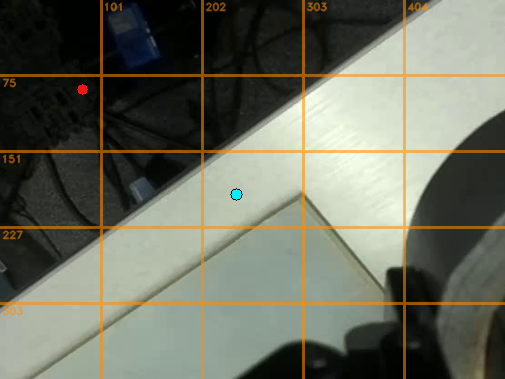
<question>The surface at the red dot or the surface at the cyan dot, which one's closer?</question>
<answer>surface at the cyan dot</answer>
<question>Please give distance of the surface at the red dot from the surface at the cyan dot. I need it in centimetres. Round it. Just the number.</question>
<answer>44</answer>
